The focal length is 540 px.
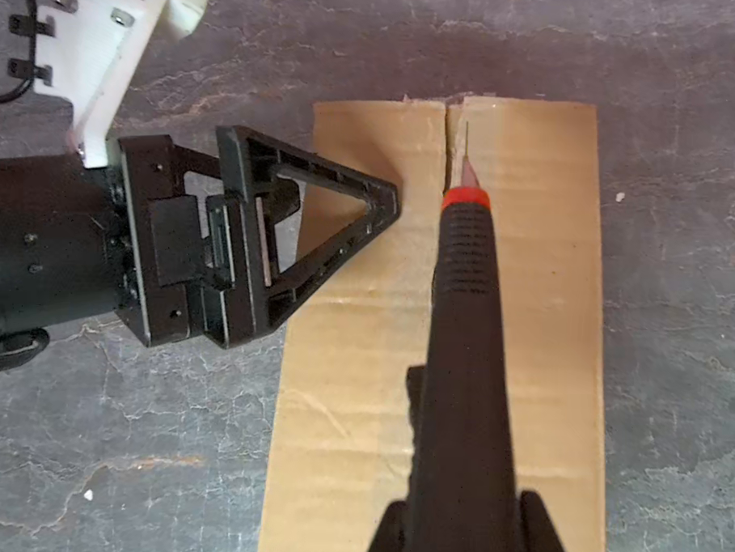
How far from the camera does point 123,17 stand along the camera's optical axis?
20.4 cm

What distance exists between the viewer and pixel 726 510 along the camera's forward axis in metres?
0.32

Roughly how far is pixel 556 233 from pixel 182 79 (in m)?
0.38

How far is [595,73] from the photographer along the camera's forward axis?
15.63 inches

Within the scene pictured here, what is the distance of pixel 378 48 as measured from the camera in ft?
1.47

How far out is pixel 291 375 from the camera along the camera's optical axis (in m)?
0.24

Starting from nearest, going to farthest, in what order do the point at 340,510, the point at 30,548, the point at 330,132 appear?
the point at 340,510
the point at 330,132
the point at 30,548

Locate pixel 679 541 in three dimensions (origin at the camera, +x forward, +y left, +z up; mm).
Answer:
(326, -193, -152)

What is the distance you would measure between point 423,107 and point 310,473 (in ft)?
0.49

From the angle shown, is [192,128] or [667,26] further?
[192,128]

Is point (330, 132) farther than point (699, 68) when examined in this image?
No

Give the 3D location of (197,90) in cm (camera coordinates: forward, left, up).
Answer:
(48.0, 14.0, 15.0)

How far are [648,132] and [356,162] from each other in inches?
10.15

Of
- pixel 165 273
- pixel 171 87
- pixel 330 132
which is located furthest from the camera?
pixel 171 87

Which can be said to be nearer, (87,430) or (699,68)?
(699,68)

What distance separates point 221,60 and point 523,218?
354 millimetres

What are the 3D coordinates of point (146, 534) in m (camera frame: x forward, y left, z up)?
(0.412, 0.142, -0.158)

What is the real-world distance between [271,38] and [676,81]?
0.34 metres

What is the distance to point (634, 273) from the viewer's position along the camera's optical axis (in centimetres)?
36.1

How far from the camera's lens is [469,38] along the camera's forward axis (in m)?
0.43

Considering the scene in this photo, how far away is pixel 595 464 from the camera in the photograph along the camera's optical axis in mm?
202

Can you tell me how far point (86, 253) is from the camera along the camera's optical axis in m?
0.20

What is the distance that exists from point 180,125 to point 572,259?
1.208 ft
